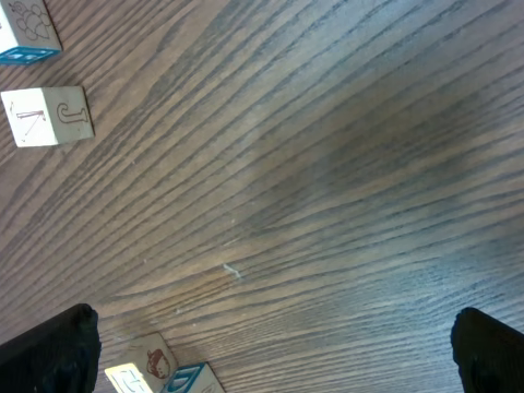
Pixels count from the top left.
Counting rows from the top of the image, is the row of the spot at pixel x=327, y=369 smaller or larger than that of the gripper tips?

larger

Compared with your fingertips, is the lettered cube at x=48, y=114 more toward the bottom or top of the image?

top

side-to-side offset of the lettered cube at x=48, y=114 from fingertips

left by 12.7 centimetres

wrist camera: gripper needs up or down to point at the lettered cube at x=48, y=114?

up

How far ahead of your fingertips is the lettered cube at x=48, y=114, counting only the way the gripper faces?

11.7 centimetres

